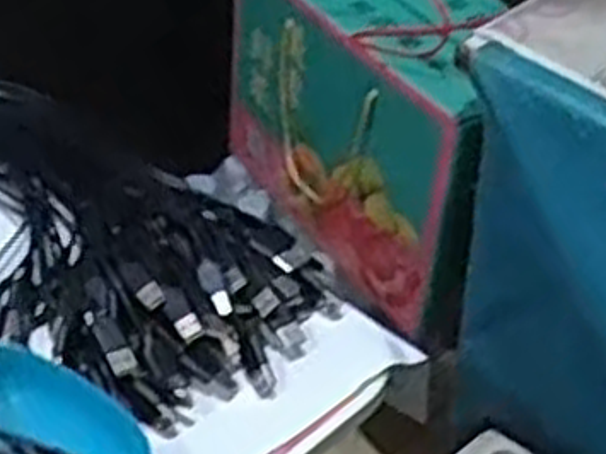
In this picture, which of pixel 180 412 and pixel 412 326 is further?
pixel 412 326

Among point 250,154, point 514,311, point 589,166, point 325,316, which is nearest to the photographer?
point 325,316

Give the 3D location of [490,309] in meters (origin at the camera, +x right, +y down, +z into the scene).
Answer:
(0.154, 0.068, 1.010)

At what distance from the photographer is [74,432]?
0.587 metres

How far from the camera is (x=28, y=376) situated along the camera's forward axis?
0.603 metres

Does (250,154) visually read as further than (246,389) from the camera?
Yes

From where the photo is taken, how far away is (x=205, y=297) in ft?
2.120

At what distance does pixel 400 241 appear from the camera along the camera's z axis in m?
1.062

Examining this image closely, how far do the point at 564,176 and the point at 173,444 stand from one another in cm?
40.3

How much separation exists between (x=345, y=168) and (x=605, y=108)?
30.4 cm

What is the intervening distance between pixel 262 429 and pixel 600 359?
16.19 inches

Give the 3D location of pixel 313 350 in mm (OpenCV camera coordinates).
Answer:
(6, 67, 665)

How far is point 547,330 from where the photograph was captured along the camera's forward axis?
3.202 feet

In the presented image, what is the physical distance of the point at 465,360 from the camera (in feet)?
3.462

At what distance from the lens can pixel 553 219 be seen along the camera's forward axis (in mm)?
913

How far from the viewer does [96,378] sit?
61.5 cm

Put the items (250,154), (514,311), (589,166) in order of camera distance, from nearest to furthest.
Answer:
(589,166) → (514,311) → (250,154)

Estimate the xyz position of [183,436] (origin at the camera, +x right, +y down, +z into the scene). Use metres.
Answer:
(-0.059, 0.104, 0.609)

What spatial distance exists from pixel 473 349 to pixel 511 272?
0.105m

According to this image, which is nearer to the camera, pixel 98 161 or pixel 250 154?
pixel 98 161

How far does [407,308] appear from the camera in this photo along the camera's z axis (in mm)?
1088

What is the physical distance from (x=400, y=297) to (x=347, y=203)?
99 millimetres

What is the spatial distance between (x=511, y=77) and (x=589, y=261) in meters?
0.151
